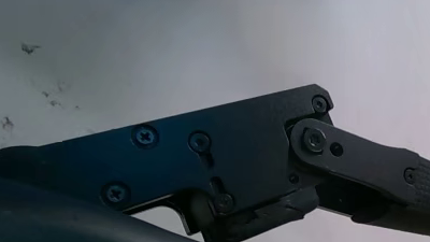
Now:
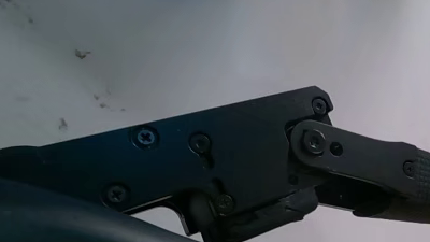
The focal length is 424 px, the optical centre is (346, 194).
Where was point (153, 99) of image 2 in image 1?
[110, 97]
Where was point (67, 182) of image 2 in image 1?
on the gripper
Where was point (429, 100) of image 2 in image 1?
[415, 98]
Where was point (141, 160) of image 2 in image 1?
on the gripper
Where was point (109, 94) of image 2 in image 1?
[60, 91]
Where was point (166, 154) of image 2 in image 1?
on the gripper
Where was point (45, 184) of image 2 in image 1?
on the gripper
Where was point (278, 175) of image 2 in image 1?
on the gripper
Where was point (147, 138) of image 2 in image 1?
on the gripper
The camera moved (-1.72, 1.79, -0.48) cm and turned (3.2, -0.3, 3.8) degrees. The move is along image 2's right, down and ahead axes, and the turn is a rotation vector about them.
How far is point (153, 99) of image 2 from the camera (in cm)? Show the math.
In image 1: (110, 97)
Lens distortion: small
Corrected for the turn = (110, 97) rotated by (-3.2, 0.3, -3.8) degrees = (110, 137)
Disparity in x = 110 - 153 = -43 px
Pixels from centre = 110 - 346 = -236 px
Depth = (focal length × move right - pixels from centre × move ahead) / disparity = (424 × (-1.72) - (-236) × (-0.48)) / (-43) = (-729.28 - 113.28) / (-43) = -842.56 / (-43) = 19.6 cm
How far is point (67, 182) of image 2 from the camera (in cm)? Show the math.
In image 1: it moves with the camera, so can't triangulate
Estimated depth ≈ 6.5 cm
